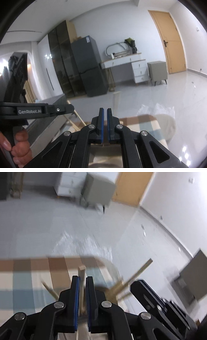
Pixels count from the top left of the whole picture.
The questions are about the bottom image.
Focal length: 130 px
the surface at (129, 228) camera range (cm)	177.3
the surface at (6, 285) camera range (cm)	29.1
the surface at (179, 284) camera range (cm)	132.3
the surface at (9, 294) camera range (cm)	27.8
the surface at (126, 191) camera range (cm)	249.3
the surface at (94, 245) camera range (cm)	110.7
